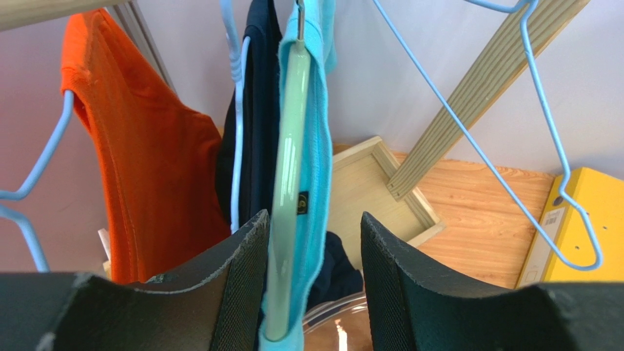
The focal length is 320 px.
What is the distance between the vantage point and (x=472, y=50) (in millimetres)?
480

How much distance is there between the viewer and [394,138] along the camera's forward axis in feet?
2.30

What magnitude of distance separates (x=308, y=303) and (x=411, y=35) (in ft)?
1.42

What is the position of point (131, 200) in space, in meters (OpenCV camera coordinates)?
(-0.144, 0.017, 0.246)

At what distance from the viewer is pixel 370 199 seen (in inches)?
26.57

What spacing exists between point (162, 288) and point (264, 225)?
66 millimetres

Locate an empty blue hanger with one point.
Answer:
(552, 126)

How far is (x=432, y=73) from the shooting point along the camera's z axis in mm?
529

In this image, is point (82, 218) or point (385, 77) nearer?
point (82, 218)

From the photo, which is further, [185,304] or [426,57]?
[426,57]

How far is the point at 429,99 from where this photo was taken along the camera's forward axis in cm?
58.4

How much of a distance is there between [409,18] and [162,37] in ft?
1.31

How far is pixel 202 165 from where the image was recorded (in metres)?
0.47

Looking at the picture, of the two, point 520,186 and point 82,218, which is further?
point 520,186

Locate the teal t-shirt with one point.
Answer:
(317,146)

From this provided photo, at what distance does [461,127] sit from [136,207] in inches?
15.23

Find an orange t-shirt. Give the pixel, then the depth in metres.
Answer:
(146,161), 0.311 metres

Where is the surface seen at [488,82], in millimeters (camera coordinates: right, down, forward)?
(200, -112, 364)

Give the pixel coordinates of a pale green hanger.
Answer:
(289,167)

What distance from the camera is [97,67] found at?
0.775ft

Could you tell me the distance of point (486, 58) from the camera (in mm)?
354
